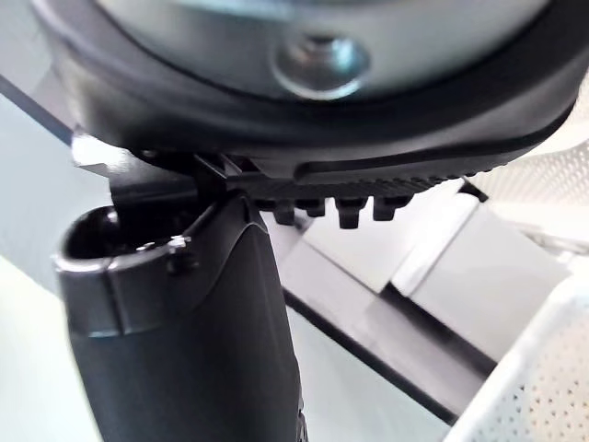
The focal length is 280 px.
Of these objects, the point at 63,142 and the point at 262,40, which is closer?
the point at 262,40

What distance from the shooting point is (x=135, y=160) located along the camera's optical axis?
2.15 inches

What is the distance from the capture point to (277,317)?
80 mm

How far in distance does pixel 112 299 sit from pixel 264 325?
0.127 feet

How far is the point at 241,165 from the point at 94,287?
34mm

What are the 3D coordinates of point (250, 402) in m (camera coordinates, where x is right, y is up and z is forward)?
(-0.011, -0.041, 0.064)

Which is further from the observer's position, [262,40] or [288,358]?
[288,358]

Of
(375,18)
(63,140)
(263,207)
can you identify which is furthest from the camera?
(63,140)

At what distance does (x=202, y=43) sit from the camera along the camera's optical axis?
0.04m

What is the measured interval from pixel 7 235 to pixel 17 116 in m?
0.08

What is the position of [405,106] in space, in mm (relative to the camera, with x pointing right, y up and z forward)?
(20, 22, 52)

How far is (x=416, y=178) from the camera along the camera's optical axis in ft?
0.21

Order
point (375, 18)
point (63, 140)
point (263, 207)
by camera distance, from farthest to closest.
1. point (63, 140)
2. point (263, 207)
3. point (375, 18)

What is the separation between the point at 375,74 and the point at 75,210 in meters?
0.20

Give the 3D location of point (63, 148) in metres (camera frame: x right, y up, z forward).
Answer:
(-0.141, 0.045, 0.164)

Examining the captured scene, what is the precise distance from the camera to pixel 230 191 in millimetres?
67

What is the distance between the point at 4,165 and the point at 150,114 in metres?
0.19

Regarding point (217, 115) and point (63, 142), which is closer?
point (217, 115)

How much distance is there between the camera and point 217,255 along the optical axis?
0.05 m

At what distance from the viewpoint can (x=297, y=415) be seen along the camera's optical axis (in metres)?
0.09

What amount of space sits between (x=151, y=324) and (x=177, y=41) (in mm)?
45

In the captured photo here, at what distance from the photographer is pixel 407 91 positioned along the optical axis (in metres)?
0.05

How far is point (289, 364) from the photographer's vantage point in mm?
85
